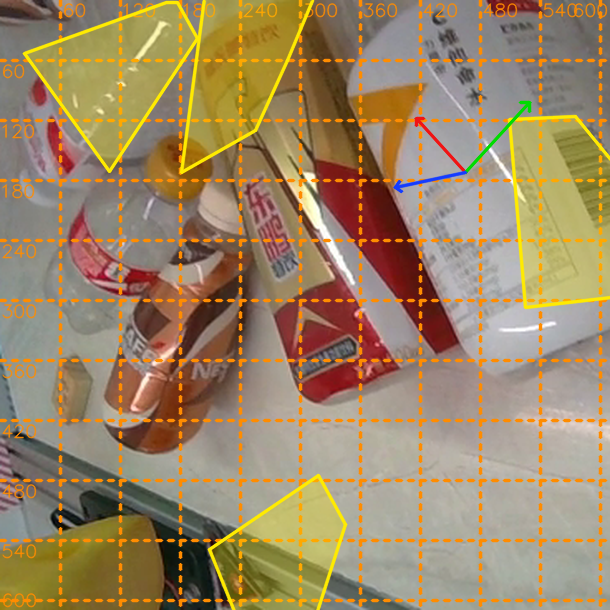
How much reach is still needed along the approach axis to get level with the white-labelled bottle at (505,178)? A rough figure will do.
96mm
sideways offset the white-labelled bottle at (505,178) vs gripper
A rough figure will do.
24mm to the right
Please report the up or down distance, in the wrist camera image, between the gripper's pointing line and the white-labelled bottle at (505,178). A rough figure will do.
28mm up
